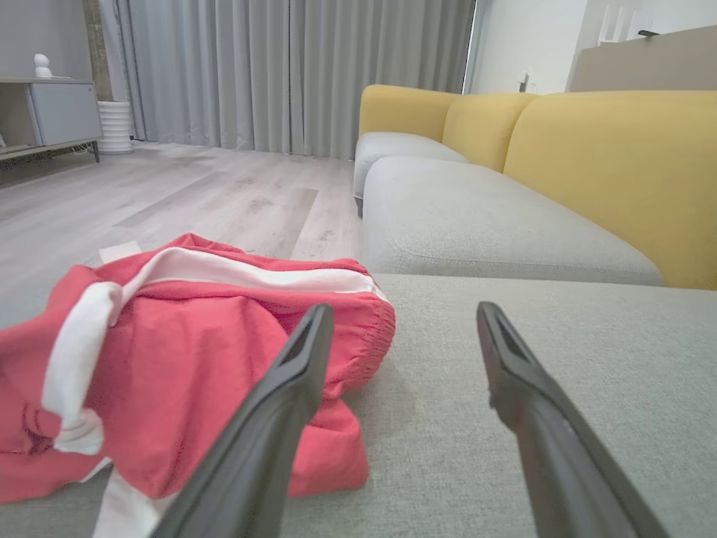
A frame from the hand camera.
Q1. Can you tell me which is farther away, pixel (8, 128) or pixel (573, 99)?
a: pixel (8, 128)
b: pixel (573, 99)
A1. a

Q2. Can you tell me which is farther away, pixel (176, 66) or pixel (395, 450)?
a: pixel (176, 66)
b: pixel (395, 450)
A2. a

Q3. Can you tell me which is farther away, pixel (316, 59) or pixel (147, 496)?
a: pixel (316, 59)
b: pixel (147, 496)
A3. a

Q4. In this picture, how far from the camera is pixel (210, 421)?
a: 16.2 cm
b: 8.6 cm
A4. a

